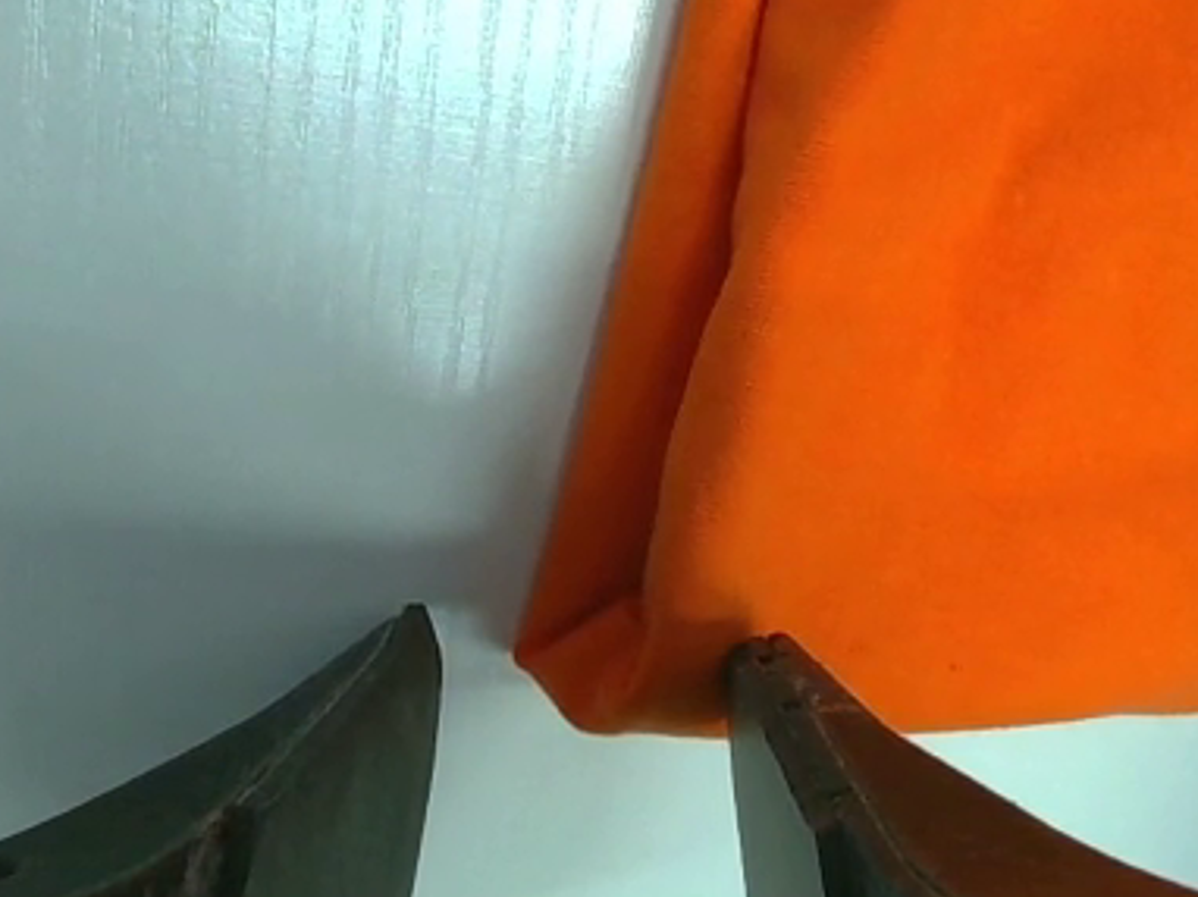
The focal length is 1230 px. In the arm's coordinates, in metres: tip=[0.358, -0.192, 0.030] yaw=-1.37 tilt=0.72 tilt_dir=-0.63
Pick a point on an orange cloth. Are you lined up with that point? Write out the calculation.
Orange cloth: at (1127, 177)
Going straight down, the gripper lands at: (556, 656)
Error right in the picture ≈ 0.085 m
Error up in the picture ≈ 0.051 m
Picture right, in the arm's axes = (cos(yaw), sin(yaw)) = (cos(-1.37), sin(-1.37)) = (0.199, -0.980)
Picture up, in the arm's axes = (-sin(yaw), cos(yaw)) = (0.980, 0.199)
Move = error right · picture right + error up · picture up = 0.085 · (0.199, -0.980) + 0.051 · (0.980, 0.199) = (0.067, -0.073) m
Target = tip + move = (0.358, -0.192) + (0.067, -0.073) = (0.425, -0.265) m
Length of the move = √(0.067² + (-0.073)²) = 0.099 m
Lined up (within 0.02 m)? 0.099 ≥ 0.02, so no
